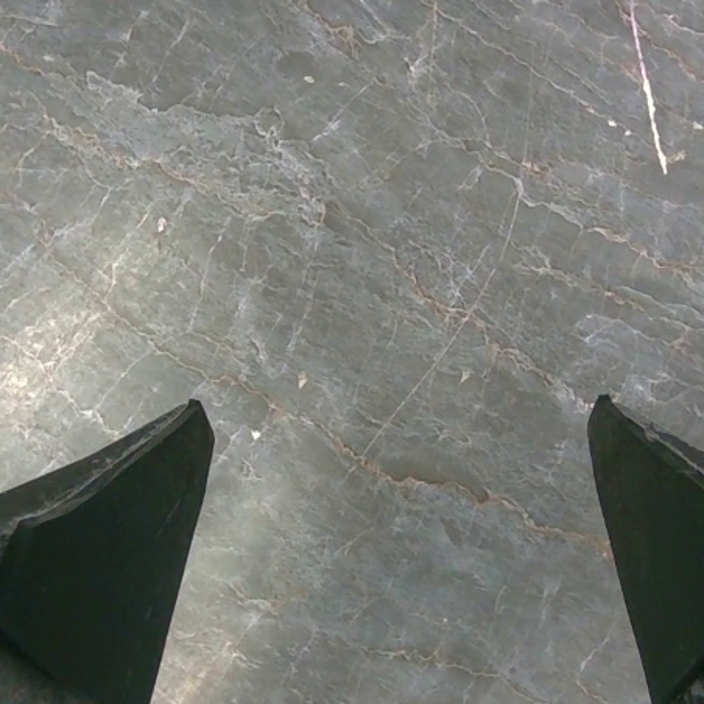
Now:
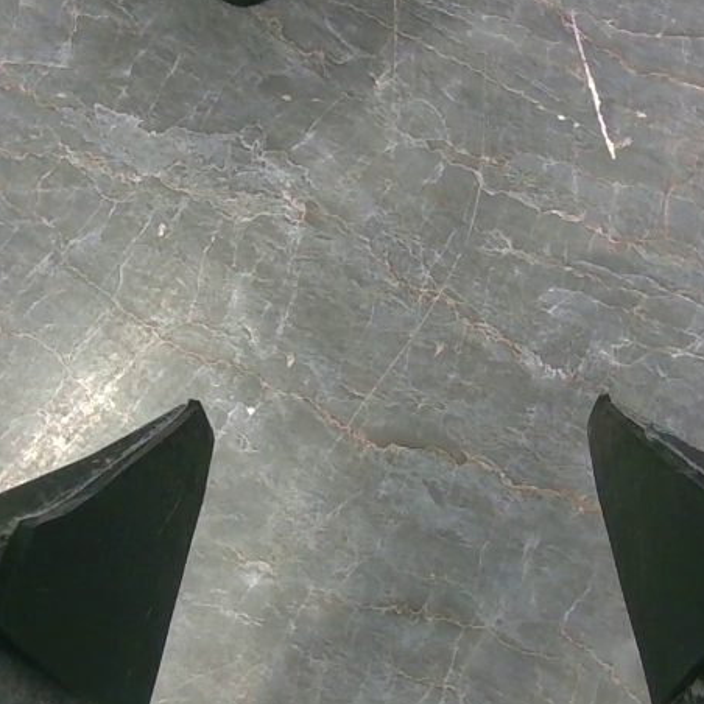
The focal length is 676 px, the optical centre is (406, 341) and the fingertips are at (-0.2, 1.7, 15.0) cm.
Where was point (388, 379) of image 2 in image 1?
[408, 406]
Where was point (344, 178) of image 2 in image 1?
[370, 177]
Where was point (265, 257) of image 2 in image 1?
[278, 263]
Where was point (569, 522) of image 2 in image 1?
[591, 568]
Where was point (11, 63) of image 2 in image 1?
out of view
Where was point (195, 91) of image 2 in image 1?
[204, 64]
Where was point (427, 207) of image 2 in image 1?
[461, 217]
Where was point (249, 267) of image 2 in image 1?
[260, 273]
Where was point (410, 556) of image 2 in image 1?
[422, 599]
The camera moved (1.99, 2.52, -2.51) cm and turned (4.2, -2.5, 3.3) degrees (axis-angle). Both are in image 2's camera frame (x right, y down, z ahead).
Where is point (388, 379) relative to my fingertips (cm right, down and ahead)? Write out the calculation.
In image 1: (408, 406)
Lens distortion: small
With the camera's turn undone = (408, 406) rotated by (-4.2, 2.5, -3.3) degrees = (443, 455)
Disparity in y = 455 − 379 = 76 px
Pixels from centre = 455 − 341 = 114 px
Depth = (focal length × move down − pixels from centre × move ahead) ÷ disparity = (676 × 2.52 − 114 × (-2.51)) ÷ 76 = (1703.52 − (-286.14)) ÷ 76 = 1989.66 ÷ 76 = 26.2 cm
Right of the camera = (x − centre x) × depth ÷ focal length = (388 − 406) × 26.2 ÷ 676 = -0.7 cm
Down from the camera = (y − centre y) × depth ÷ focal length = (379 − 341) × 26.2 ÷ 676 = 1.5 cm
Offset = (right, down, depth) − fingertips = (-0.7, 1.5, 26.2) − (-0.2, 1.7, 15.0) = (-0.5, -0.2, 11.2) cm
Would closing now pinch that exact spot? no
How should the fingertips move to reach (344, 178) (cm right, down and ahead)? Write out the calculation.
In image 1: (370, 177)
Lens distortion: small
With the camera's turn undone = (370, 177) rotated by (-4.2, 2.5, -3.3) degrees = (392, 230)
Disparity in y = 230 − 178 = 52 px
Pixels from centre = 230 − 341 = -111 px
Depth = (focal length × move down − pixels from centre × move ahead) ÷ disparity = (676 × 2.52 − (-111) × (-2.51)) ÷ 52 = (1703.52 − 278.61) ÷ 52 = 1424.91 ÷ 52 = 27.4 cm
Right of the camera = (x − centre x) × depth ÷ focal length = (344 − 406) × 27.4 ÷ 676 = -2.5 cm
Down from the camera = (y − centre y) × depth ÷ focal length = (178 − 341) × 27.4 ÷ 676 = -6.6 cm
Offset = (right, down, depth) − fingertips = (-2.5, -6.6, 27.4) − (-0.2, 1.7, 15.0) = (-2.3, -8.3, 12.4) cm
Would closing now pinch that exact spot? no
